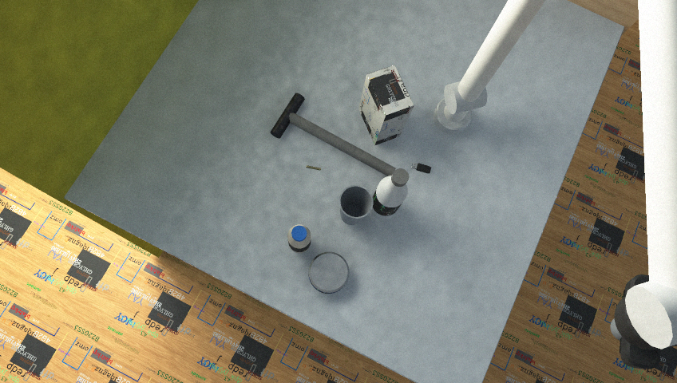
Q1. Please report the distance between the lens and the cup at 354,203.
A1. ~118.3 cm

Q2. Range to the bottle at 299,238?
A2. ~105.9 cm

Q3. Checking: how far is the can at 328,272 from my camera right now?
A3. ~111.6 cm

Q4. Report the point-to-point distance between the bottle at 299,238 and the cup at 354,203.
A4. ~18.0 cm

